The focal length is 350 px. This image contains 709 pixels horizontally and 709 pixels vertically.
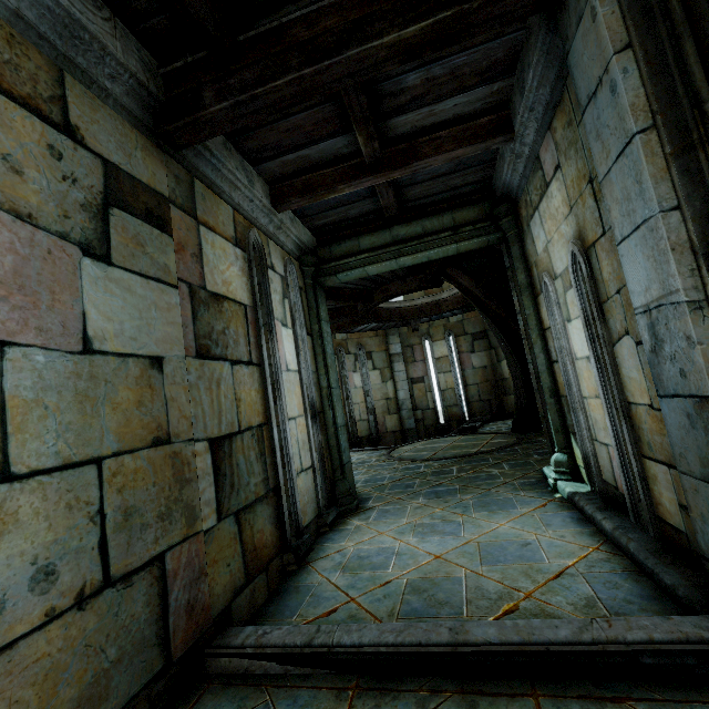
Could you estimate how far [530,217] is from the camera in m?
4.41

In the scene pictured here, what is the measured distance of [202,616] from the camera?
2.38 m

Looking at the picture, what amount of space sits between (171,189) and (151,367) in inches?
60.6

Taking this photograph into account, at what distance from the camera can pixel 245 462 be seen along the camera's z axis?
3.19 metres

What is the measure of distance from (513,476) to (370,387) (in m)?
8.34

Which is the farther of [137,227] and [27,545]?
[137,227]

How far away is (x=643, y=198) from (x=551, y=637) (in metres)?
2.39

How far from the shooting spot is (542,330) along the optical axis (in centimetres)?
479

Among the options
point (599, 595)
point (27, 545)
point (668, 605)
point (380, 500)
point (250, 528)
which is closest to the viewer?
point (27, 545)

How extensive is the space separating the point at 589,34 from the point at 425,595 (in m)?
3.88

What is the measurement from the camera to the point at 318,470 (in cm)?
480

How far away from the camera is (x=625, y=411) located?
2.89 m

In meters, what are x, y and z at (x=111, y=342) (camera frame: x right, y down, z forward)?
(-1.45, -0.07, 2.11)

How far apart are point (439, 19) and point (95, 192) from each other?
8.02 ft

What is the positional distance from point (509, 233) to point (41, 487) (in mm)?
5513

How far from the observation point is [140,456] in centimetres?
216

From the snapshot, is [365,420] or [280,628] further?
[365,420]

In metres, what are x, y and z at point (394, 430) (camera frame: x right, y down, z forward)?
(1.56, 2.93, 13.68)

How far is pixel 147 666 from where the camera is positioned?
6.41 ft

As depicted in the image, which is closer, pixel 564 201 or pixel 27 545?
pixel 27 545

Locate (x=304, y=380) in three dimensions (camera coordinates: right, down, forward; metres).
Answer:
(-0.67, 0.35, 4.74)

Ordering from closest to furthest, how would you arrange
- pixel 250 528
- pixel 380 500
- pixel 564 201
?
1. pixel 250 528
2. pixel 564 201
3. pixel 380 500

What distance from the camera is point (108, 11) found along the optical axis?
7.72 ft
